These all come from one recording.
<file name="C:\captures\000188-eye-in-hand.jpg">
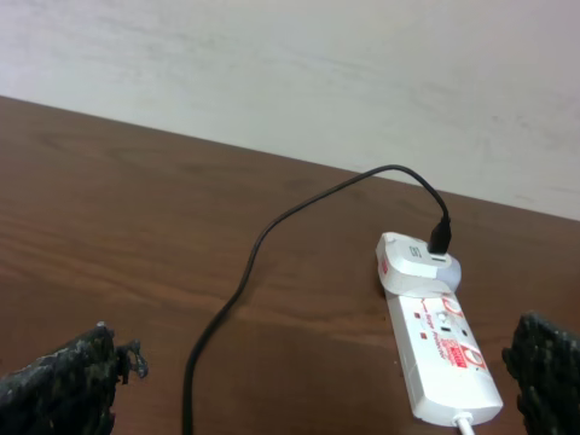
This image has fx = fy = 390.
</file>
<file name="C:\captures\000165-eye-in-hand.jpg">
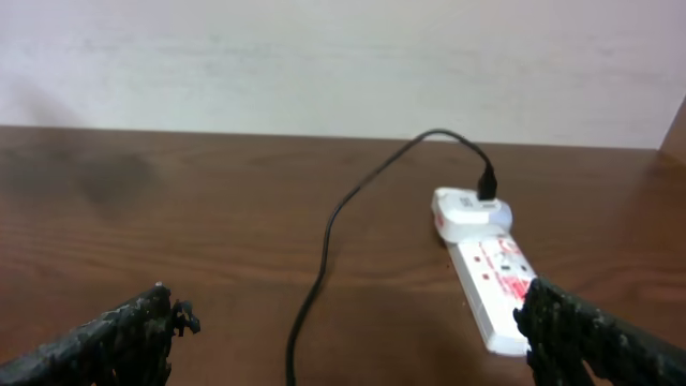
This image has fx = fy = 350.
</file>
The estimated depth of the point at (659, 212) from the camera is 0.448 m.
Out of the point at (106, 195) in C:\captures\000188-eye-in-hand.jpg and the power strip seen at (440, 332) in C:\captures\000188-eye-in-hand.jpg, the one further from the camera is the point at (106, 195) in C:\captures\000188-eye-in-hand.jpg.
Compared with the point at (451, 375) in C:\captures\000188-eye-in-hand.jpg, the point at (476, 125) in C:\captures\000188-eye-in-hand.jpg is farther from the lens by 0.297 m.
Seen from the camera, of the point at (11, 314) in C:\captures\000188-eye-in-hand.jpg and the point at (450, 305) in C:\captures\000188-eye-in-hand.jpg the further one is the point at (450, 305) in C:\captures\000188-eye-in-hand.jpg.
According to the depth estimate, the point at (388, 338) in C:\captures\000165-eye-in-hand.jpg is 0.279 m from the camera.
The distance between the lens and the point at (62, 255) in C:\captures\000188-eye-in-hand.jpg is 0.349 m.
